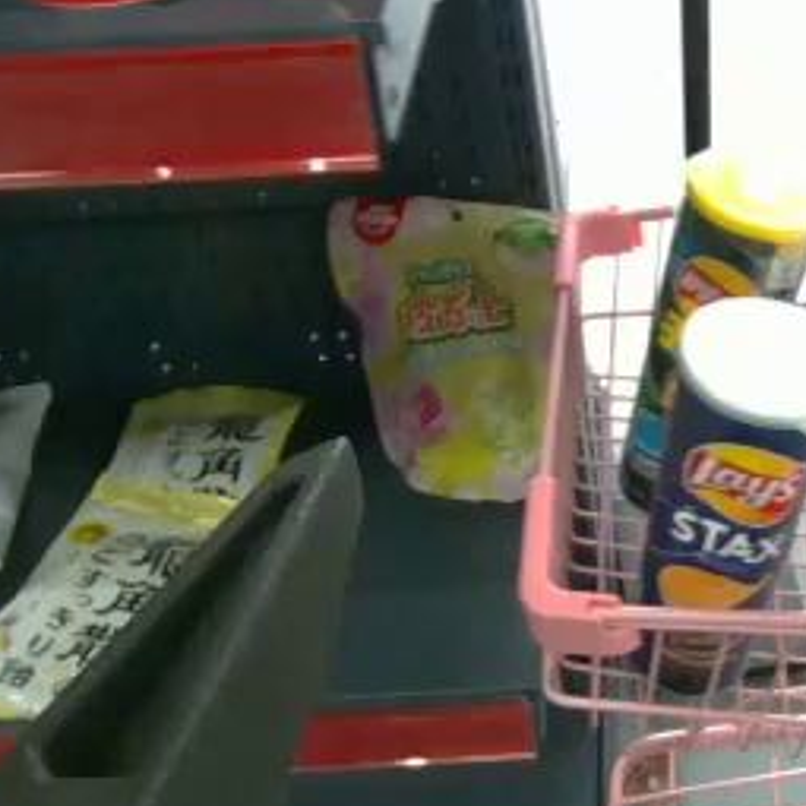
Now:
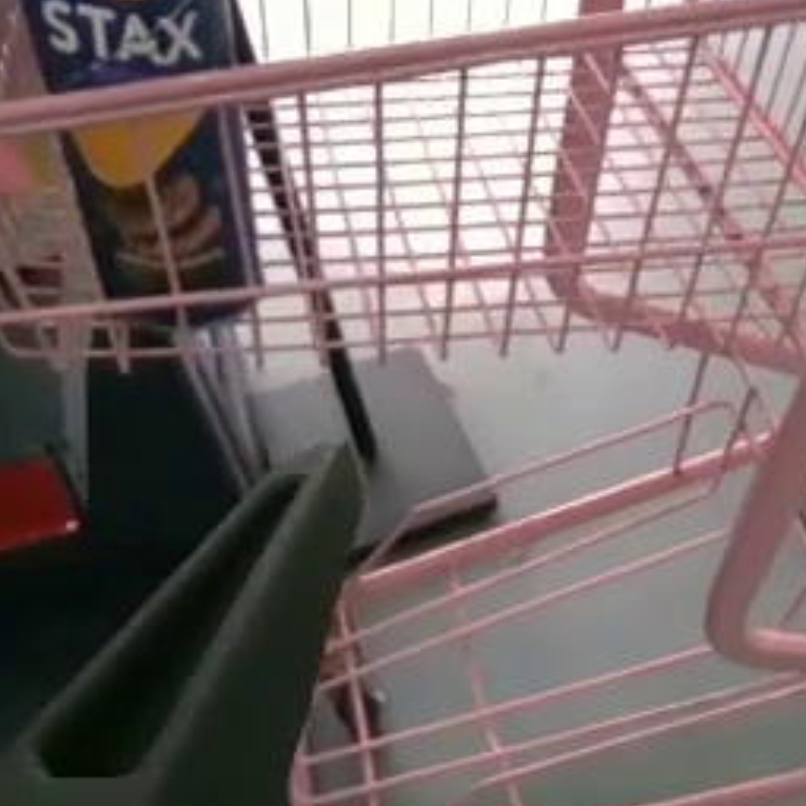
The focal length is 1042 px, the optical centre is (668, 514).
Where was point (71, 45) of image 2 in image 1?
[686, 537]
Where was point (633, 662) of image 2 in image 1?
out of view
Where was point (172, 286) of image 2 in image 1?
[700, 700]
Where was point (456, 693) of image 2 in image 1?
out of view
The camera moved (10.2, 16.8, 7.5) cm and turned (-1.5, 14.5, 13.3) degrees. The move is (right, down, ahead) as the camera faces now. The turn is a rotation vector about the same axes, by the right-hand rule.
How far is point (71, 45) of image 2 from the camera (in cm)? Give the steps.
Same point in image 1: (686, 537)
Lens distortion: small
Corrected for the turn = (686, 537) rotated by (1.5, -14.5, -13.3) degrees = (422, 536)
Shift in y = 536 − 45 = 491 px
Pixels from centre = 536 − 514 = 22 px
Depth = (focal length × move down − pixels from centre × move ahead) ÷ shift = (1042 × 16.8 − 22 × 7.5) ÷ 491 = (17505.6 − 165) ÷ 491 = 17340.6 ÷ 491 = 35.3 cm
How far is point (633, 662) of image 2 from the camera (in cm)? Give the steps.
Same point in image 1: out of view, so can't triangulate
Estimated depth ≈ 104.2 cm
